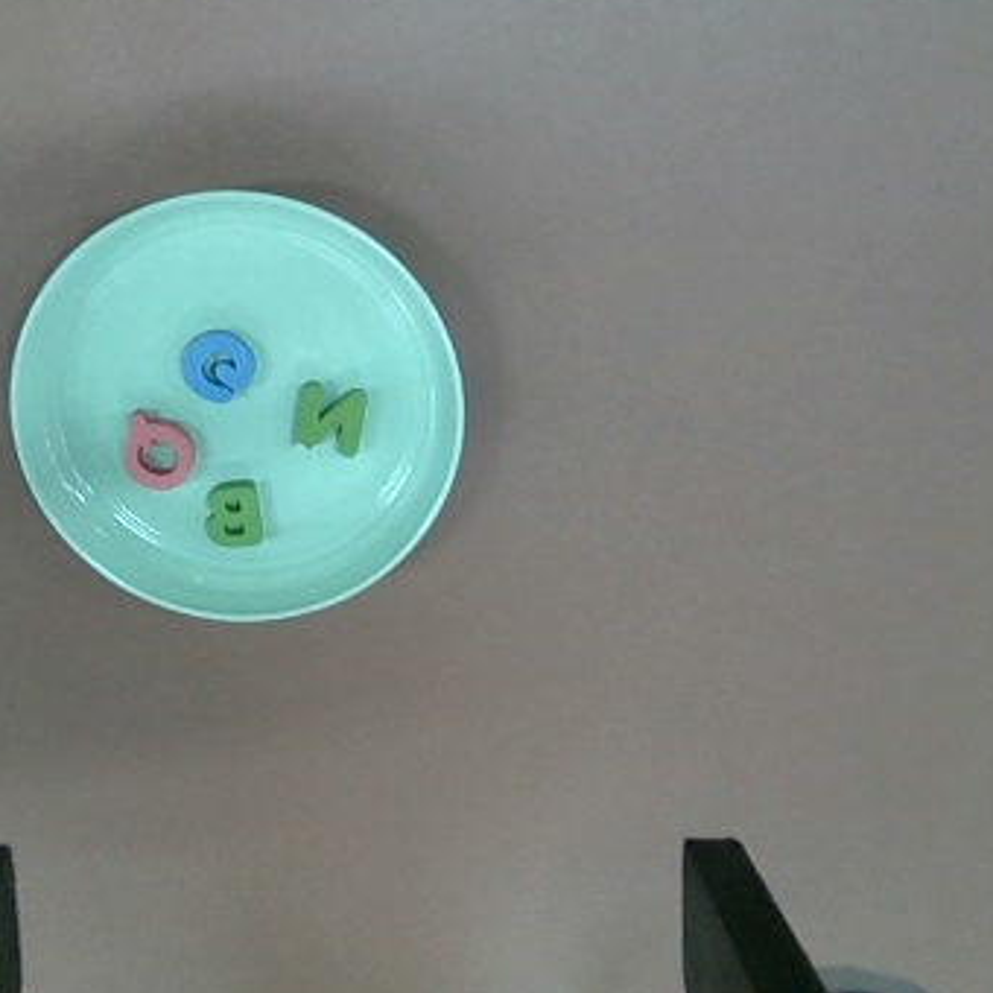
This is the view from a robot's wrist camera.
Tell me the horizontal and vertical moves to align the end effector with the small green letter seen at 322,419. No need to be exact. 3 cm left / 3 cm up.
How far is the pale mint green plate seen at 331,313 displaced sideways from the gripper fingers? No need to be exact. 3 cm left.
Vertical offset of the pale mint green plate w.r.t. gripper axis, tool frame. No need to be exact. 8 cm up.
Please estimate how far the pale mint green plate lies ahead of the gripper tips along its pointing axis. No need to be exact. 35 cm.
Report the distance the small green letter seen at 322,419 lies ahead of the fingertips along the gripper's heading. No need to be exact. 36 cm.
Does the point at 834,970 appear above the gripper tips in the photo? No.
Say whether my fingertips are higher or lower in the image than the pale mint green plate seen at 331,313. Lower.
